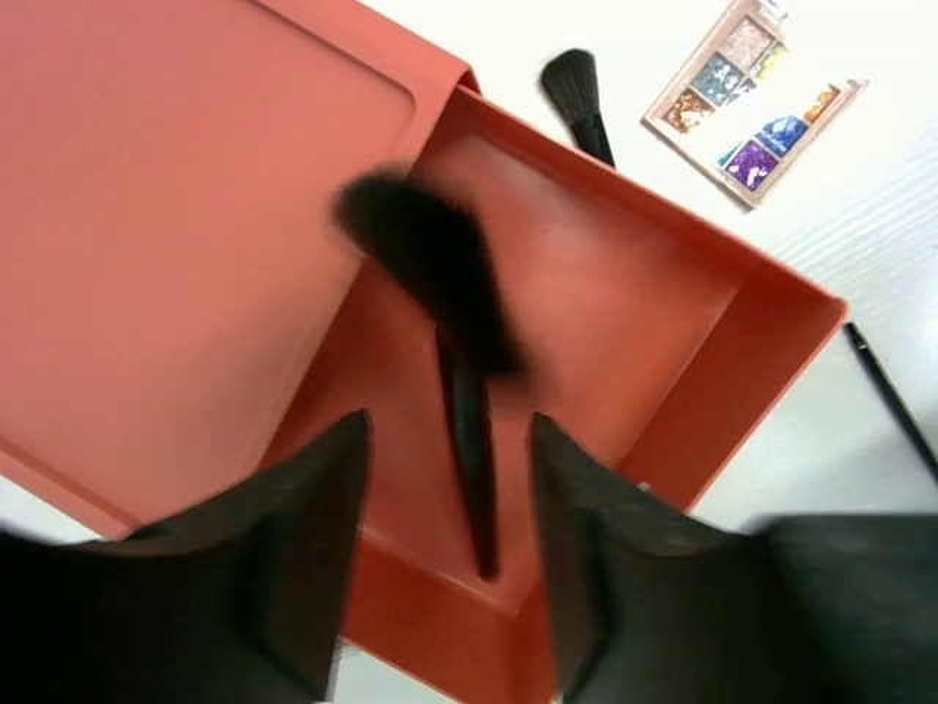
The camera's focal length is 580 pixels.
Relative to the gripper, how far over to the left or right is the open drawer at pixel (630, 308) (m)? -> right by 0.068 m
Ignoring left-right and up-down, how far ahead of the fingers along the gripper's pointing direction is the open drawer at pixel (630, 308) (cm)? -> 7.5 cm
